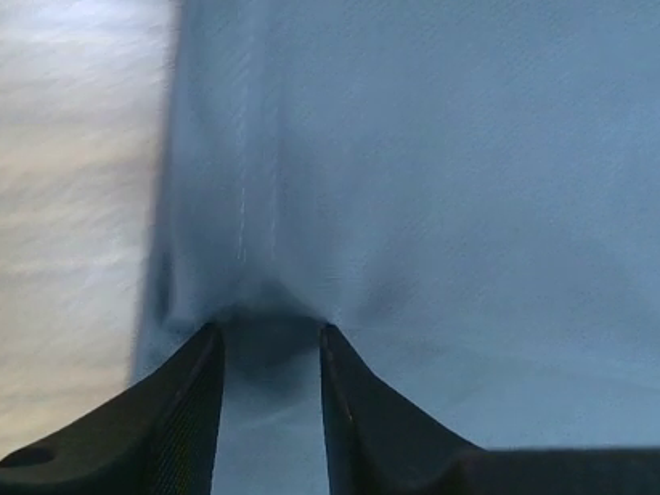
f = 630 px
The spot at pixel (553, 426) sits 17.2 centimeters from the camera.
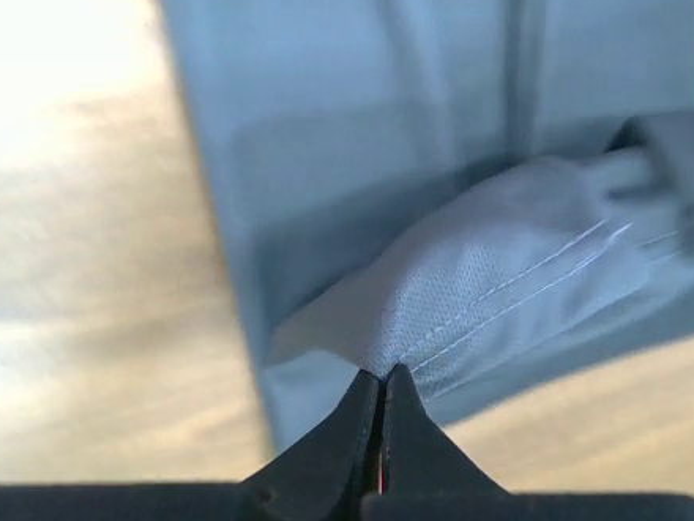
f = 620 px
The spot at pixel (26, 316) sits 21.5 centimeters from the camera.
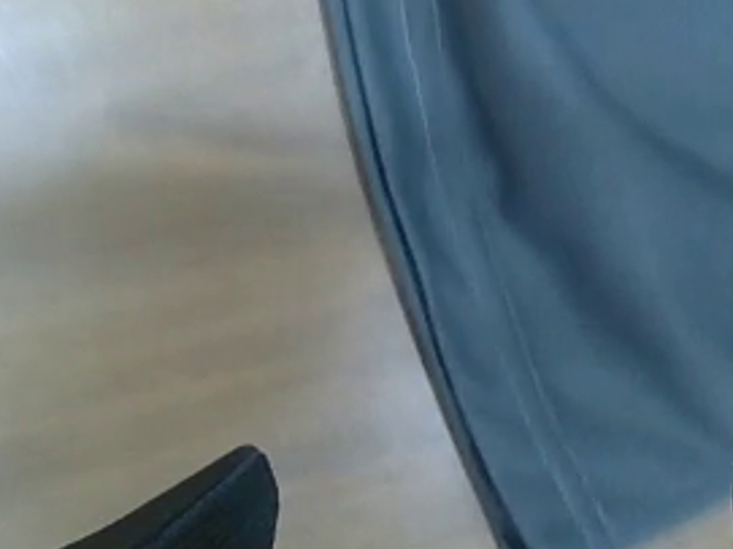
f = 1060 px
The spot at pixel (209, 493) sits 12.7 centimeters from the camera.
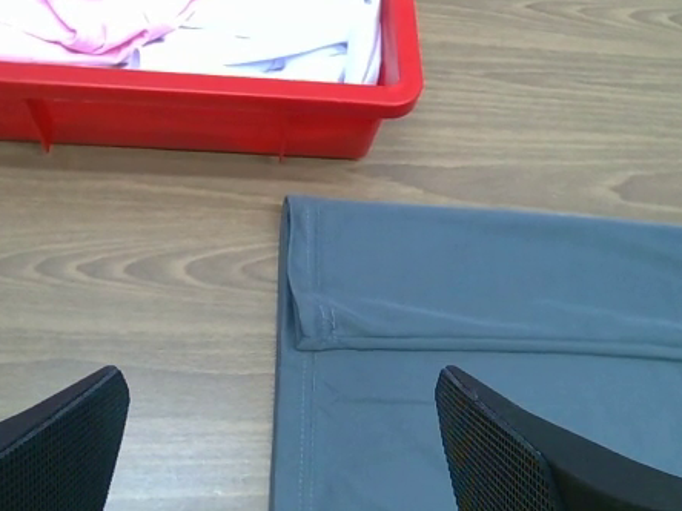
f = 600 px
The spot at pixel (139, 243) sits 36.0 centimeters from the camera.
